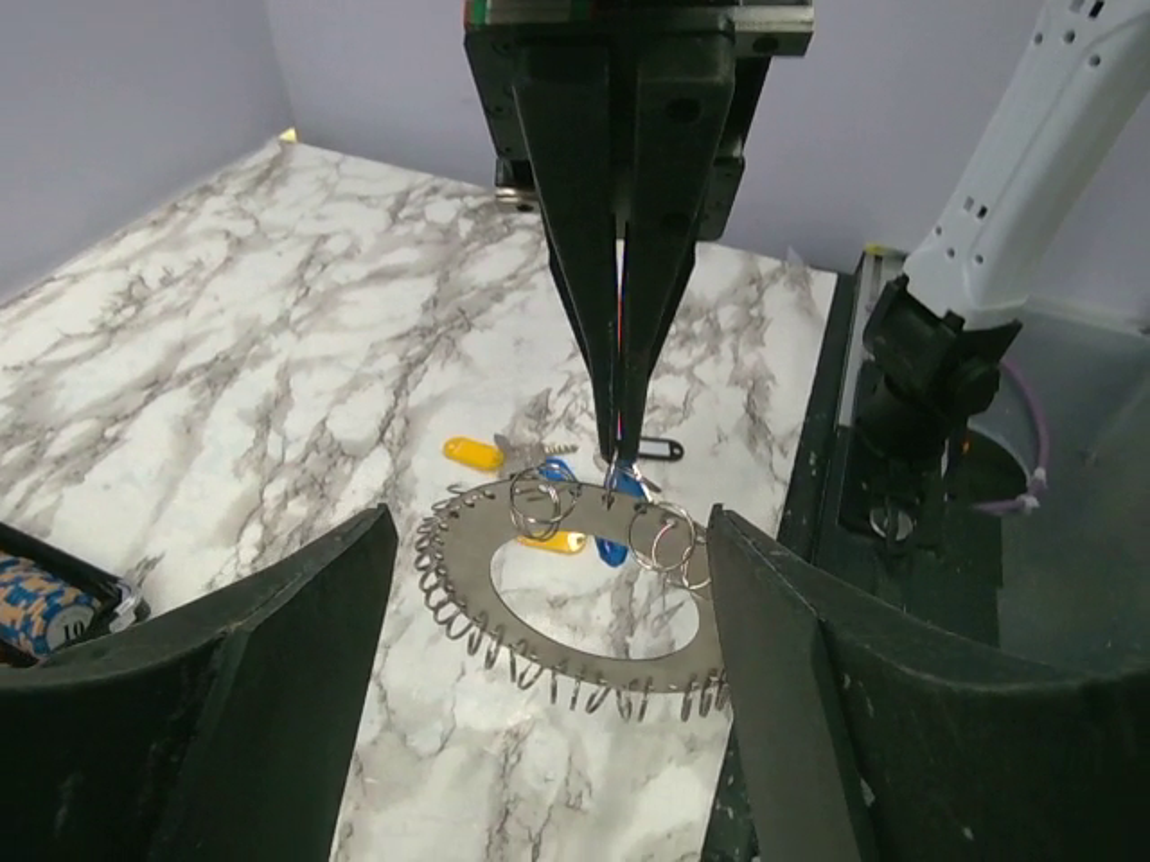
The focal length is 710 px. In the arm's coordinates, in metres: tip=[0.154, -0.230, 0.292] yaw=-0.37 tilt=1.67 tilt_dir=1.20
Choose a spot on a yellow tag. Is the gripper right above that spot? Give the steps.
Yellow tag: pixel (480, 457)
Where the gripper would land: below the picture
Gap right in the picture ≈ -0.056 m
Gap up in the picture ≈ 0.275 m
Picture right, in the arm's axes = (cos(yaw), sin(yaw)) = (cos(-0.37), sin(-0.37)) = (0.932, -0.362)
Picture up, in the arm's axes = (-sin(yaw), cos(yaw)) = (0.362, 0.932)
Move = gap right × picture right + gap up × picture up = -0.056 × (0.932, -0.362) + 0.275 × (0.362, 0.932) = (0.047, 0.277) m
Target = tip + move = (0.154, -0.230) + (0.047, 0.277) = (0.201, 0.047) m
Distance to move = √(0.047² + 0.277²) = 0.281 m
Lined up (within 0.02 m)? 0.281 ≥ 0.02, so no
